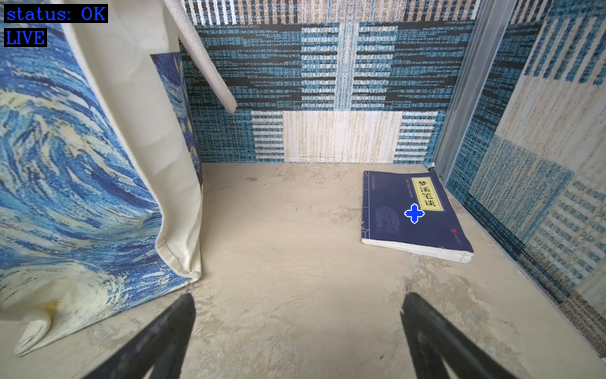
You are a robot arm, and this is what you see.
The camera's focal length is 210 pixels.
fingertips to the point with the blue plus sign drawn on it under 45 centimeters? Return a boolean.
True

